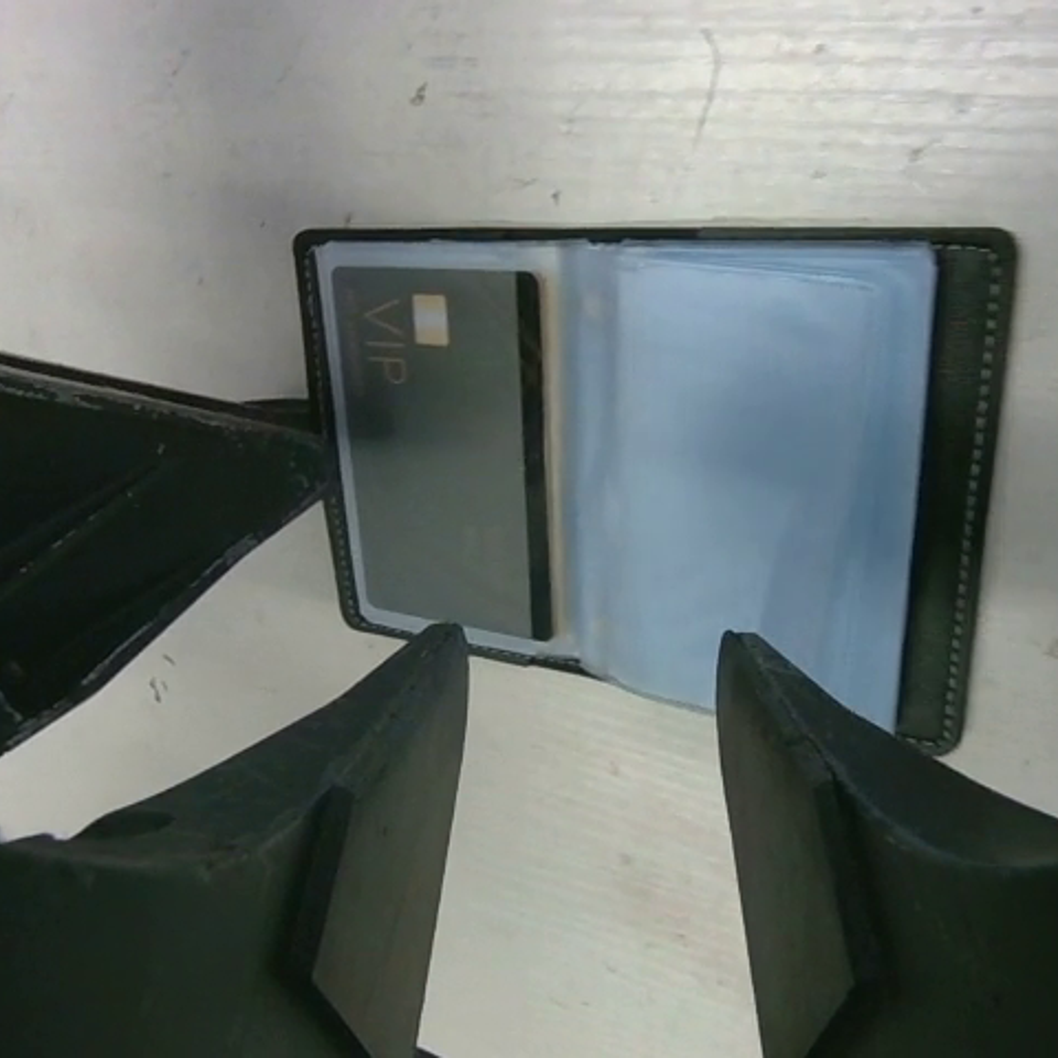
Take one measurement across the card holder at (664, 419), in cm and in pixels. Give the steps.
True size ~ 10.0 cm
Edge pixels: (654, 230), (654, 695)
Size in the image = 695 - 230 = 465 px
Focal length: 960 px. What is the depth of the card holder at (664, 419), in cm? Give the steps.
Depth = focal length * true size / size in the image = 960 * 10.0 / 465 = 20.6 cm
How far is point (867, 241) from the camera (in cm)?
17.4
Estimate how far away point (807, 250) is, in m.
0.17
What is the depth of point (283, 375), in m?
0.24
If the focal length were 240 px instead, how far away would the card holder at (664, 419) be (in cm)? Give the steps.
Depth = focal length * true size / size in the image = 240 * 10.0 / 465 = 5.2 cm
